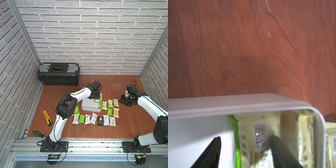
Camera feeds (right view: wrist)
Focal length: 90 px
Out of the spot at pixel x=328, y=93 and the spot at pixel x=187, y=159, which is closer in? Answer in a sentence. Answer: The nearer one is the spot at pixel x=187, y=159.
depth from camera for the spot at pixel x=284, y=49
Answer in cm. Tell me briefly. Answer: 13.2 centimetres from the camera.
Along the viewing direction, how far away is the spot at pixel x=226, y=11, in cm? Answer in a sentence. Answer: I'd estimate 10.9 centimetres.
